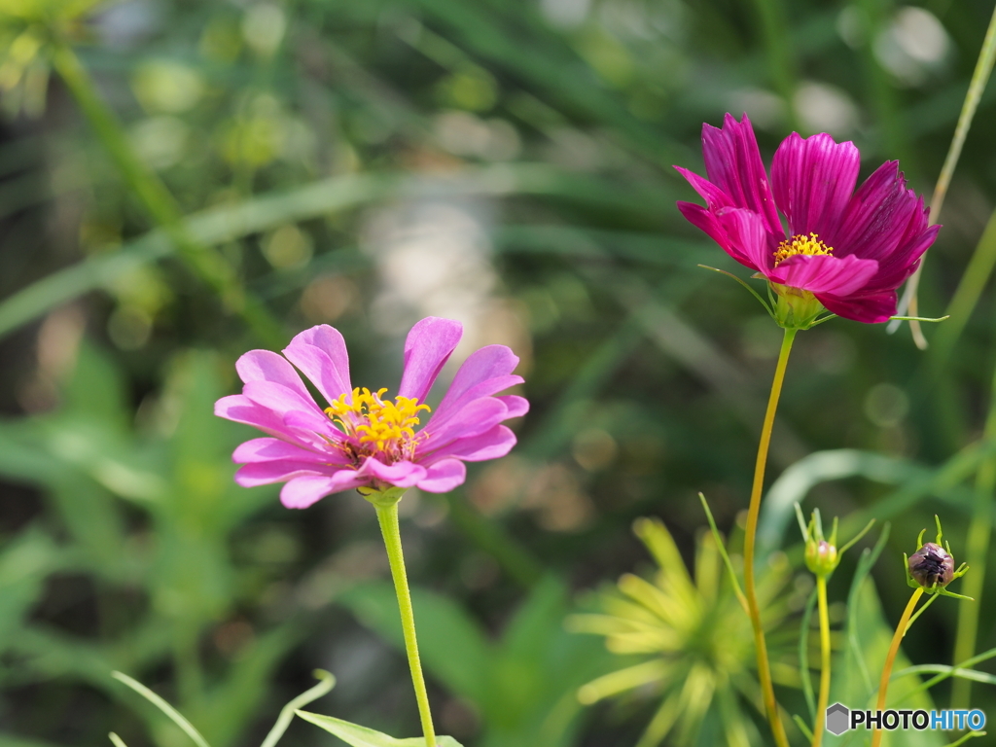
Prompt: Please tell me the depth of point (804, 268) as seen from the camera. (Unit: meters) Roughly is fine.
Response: 0.24

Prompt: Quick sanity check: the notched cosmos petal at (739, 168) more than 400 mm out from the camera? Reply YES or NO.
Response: NO

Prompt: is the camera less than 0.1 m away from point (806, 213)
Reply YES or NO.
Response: NO

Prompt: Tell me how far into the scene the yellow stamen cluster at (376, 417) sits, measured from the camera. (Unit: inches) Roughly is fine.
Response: 11

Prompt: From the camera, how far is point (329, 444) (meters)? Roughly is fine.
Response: 0.26

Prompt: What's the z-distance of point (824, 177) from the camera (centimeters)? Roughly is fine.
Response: 27

